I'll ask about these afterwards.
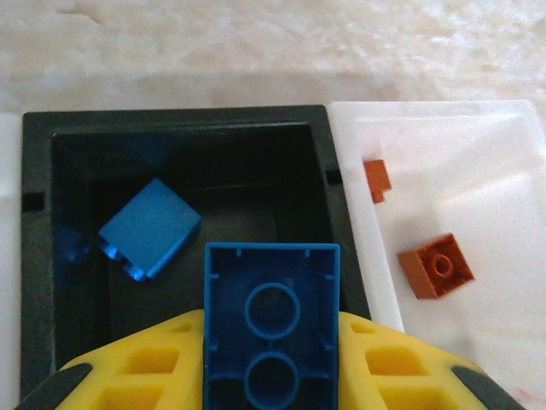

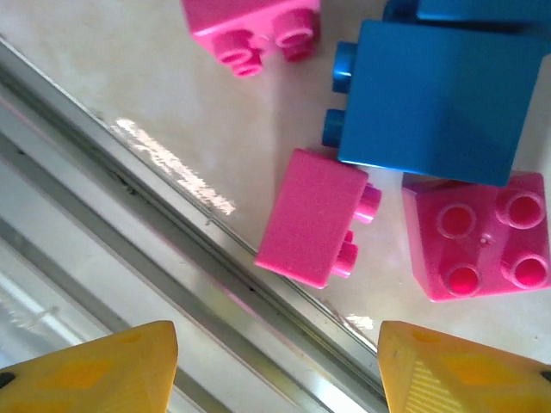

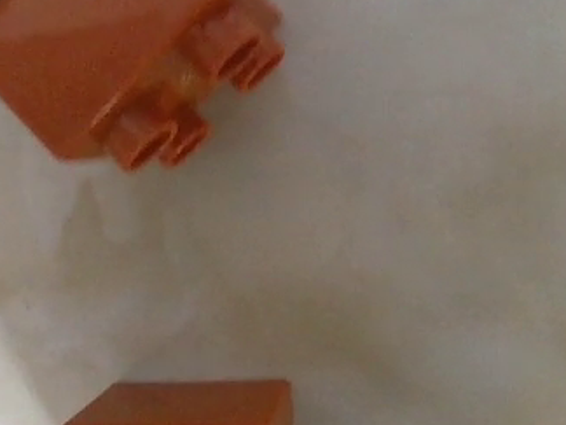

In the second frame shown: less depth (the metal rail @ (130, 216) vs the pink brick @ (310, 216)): The pink brick
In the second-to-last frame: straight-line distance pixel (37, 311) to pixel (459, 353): 153mm
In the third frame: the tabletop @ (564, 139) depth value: 101mm
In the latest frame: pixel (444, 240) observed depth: 106mm
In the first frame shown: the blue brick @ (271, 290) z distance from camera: 84mm
